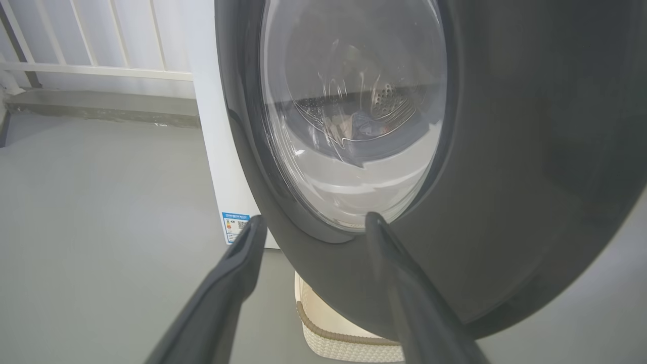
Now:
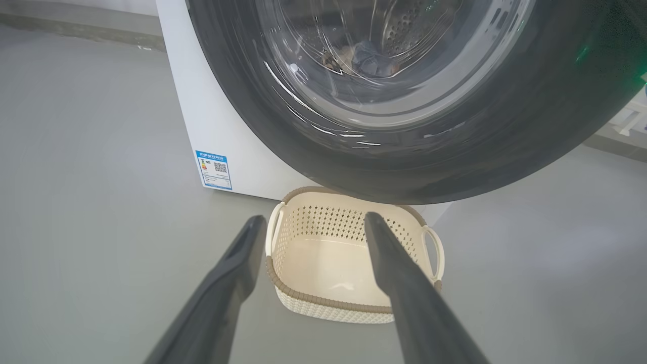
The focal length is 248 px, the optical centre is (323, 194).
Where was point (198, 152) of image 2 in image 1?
[224, 214]
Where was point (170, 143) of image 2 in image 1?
[191, 207]
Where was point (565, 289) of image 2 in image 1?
[578, 308]
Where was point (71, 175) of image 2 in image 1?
[103, 243]
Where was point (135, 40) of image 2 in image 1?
[152, 118]
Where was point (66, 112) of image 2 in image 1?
[94, 187]
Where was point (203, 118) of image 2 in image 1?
[230, 184]
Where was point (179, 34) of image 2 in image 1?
[214, 121]
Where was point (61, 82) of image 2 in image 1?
[88, 160]
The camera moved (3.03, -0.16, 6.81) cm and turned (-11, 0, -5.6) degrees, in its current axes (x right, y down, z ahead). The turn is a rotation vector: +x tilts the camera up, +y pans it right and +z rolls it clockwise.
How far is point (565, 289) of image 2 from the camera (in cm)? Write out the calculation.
Match in image 1: (578, 308)
Lens distortion: too large to triangulate
Estimated depth ≈ 62.1 cm
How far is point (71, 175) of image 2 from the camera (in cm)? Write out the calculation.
Match in image 1: (103, 243)
Lens distortion: too large to triangulate
Estimated depth ≈ 59.7 cm
